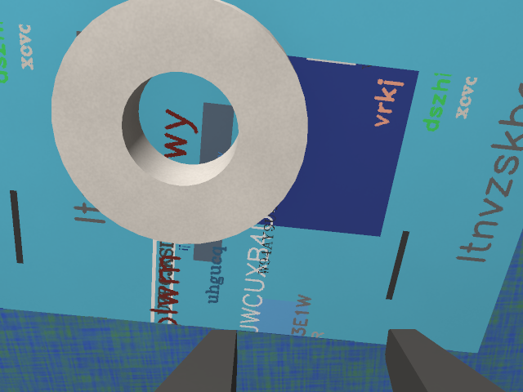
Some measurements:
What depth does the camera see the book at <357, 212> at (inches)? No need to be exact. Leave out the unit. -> 6
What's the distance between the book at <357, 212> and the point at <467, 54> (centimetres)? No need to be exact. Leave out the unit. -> 6
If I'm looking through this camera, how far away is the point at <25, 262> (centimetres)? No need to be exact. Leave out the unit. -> 17
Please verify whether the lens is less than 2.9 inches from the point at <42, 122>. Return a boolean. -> false
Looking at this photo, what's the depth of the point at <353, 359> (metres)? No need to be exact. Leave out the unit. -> 0.21
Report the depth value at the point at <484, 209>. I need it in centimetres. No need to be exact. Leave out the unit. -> 16
